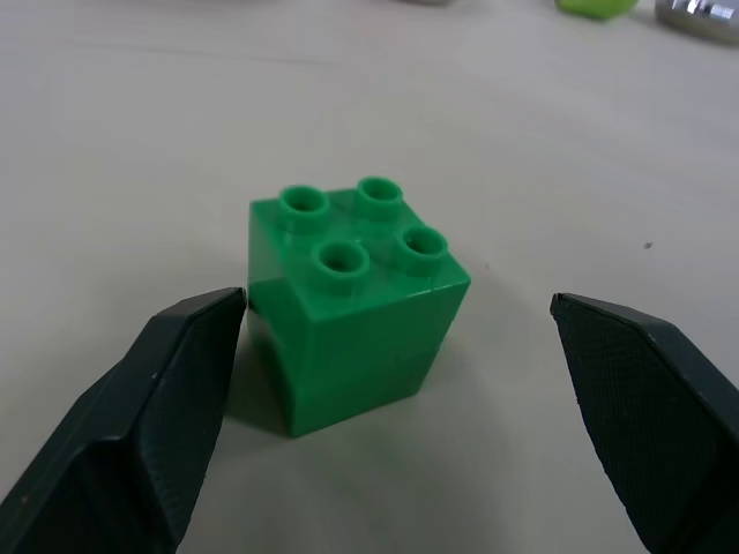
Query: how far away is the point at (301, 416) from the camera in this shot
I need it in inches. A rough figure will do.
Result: 4
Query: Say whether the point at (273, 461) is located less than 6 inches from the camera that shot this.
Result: yes
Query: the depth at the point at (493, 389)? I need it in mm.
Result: 113
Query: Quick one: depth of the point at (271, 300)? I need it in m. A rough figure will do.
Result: 0.09
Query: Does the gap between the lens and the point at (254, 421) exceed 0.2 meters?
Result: no
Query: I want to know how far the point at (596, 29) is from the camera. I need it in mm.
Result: 429
